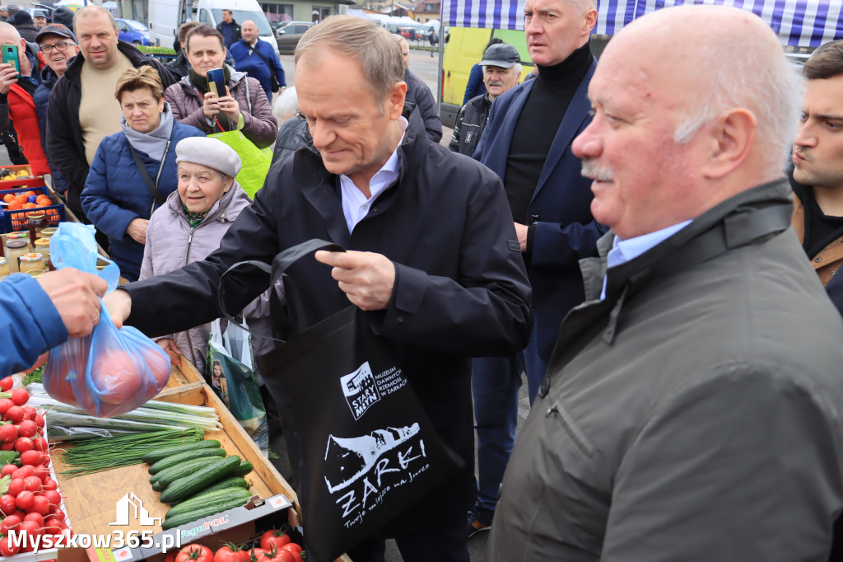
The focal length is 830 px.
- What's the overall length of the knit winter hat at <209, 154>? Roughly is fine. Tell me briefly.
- Roughly 0.2 metres.
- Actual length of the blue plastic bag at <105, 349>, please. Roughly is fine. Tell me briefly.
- close to 0.4 metres
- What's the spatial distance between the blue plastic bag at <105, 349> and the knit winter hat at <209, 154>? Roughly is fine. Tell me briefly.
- Best guess: 1.1 metres.
